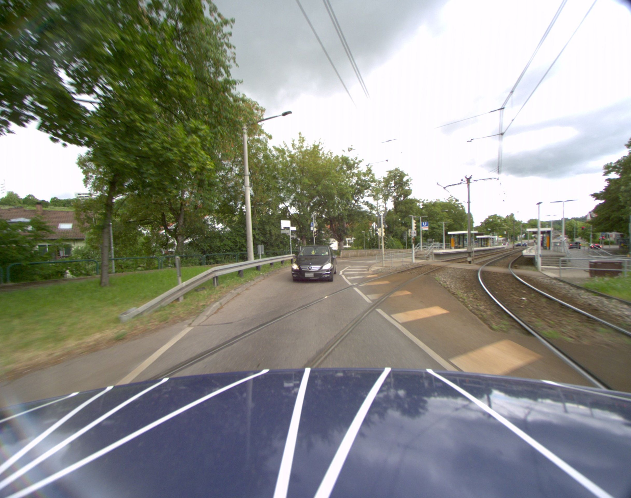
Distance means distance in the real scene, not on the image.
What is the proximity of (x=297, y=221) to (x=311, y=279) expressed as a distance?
18.5 m

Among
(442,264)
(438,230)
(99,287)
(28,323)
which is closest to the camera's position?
(28,323)

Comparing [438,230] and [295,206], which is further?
[438,230]

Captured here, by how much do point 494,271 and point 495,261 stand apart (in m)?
13.9

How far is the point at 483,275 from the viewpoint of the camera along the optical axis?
43.8 ft

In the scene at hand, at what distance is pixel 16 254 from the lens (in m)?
10.3

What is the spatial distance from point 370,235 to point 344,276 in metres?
36.3

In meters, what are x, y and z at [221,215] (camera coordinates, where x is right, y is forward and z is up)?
(-9.87, 24.33, 3.43)

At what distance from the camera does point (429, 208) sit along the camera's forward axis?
62.6 metres

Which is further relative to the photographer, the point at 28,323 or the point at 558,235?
the point at 558,235

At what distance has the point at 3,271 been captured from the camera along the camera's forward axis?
34.7ft

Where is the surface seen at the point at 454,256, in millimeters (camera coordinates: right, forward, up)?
(18723, 32692, -1050)

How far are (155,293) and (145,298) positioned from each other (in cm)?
81

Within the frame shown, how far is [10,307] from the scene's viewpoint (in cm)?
549

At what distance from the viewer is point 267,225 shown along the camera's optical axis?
2153 cm

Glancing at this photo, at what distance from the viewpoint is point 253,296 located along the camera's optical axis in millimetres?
7766

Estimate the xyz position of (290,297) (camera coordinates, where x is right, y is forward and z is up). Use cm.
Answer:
(-82, 757, -157)

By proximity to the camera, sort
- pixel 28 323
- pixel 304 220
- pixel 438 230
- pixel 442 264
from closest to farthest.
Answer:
pixel 28 323 → pixel 442 264 → pixel 304 220 → pixel 438 230

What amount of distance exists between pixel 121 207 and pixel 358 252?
83.6ft

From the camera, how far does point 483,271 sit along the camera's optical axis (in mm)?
14829

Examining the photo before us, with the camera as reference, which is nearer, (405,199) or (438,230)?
(405,199)

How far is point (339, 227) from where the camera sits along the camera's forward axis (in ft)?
111

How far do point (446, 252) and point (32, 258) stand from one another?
36183 mm
